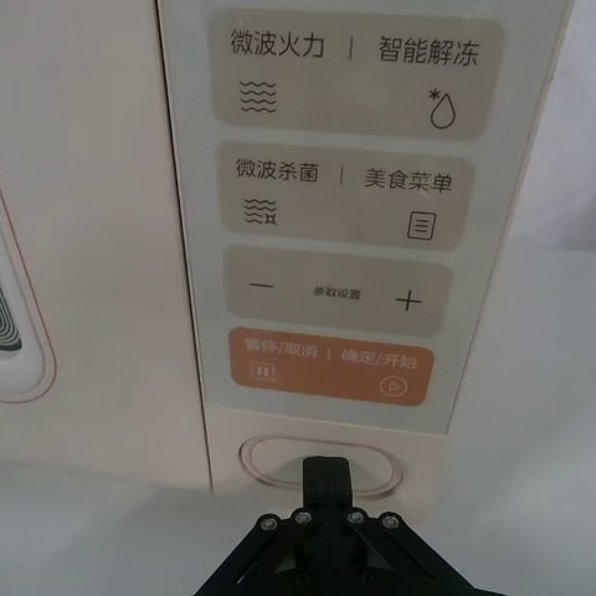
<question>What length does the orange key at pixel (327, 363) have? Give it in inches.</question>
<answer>~2.3 in.</answer>
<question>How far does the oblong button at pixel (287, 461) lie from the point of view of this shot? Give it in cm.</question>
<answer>~17.0 cm.</answer>
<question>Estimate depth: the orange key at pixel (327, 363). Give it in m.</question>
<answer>~0.142 m.</answer>
